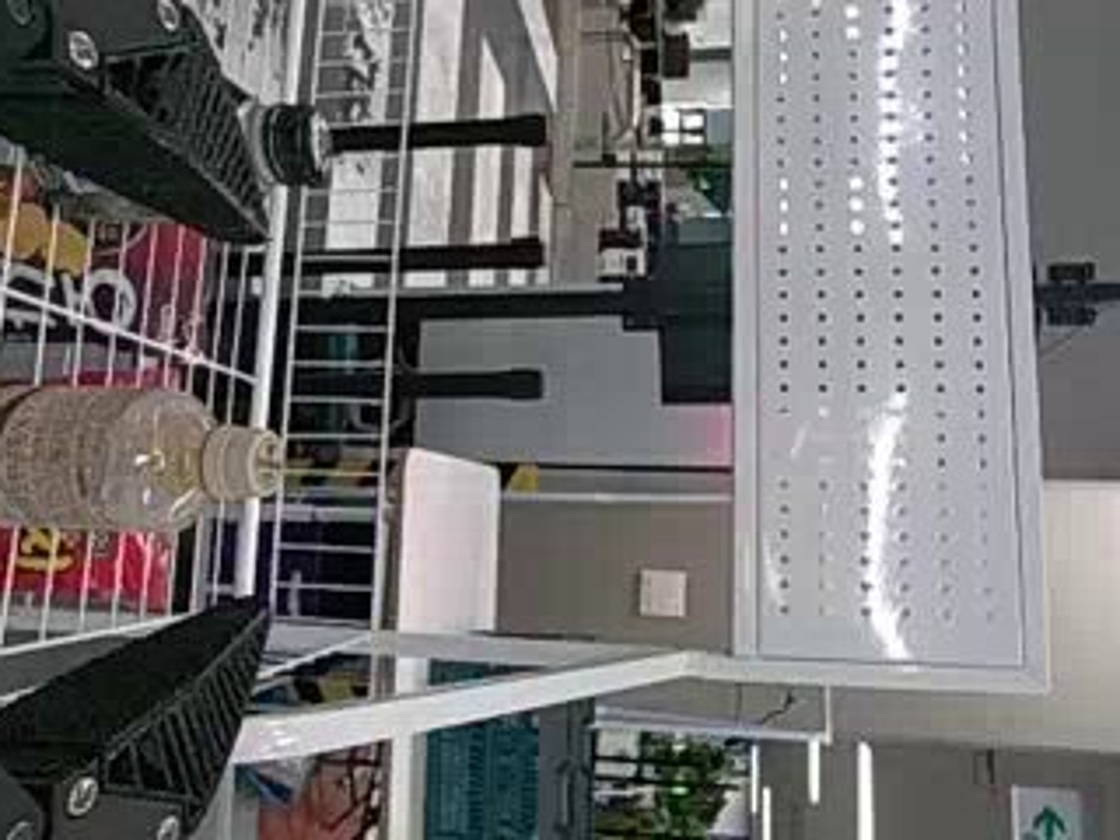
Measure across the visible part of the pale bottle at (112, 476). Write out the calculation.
True span: about 5.7 cm
Endpoints: (112, 386), (112, 530)
Apparent span = 530 - 386 = 144 px
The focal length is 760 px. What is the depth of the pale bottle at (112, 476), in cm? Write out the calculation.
Distance from the camera = focal length * true span / apparent span = 760 * 5.7 / 144 = 30.1 cm
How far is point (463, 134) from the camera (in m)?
1.838
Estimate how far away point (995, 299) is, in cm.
49.3
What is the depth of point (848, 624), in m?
0.461
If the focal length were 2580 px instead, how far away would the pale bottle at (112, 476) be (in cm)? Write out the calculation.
Distance from the camera = focal length * true span / apparent span = 2580 * 5.7 / 144 = 102.1 cm
